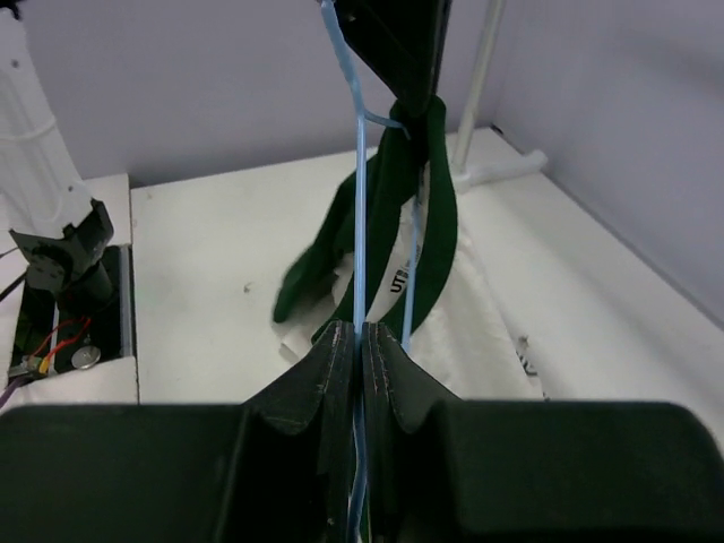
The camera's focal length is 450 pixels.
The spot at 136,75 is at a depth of 0.656 m.
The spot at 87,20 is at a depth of 0.590 m.
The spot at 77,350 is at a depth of 0.503 m.
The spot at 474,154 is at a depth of 0.857 m.
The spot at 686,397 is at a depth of 0.498 m.
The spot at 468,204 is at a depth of 0.741 m.
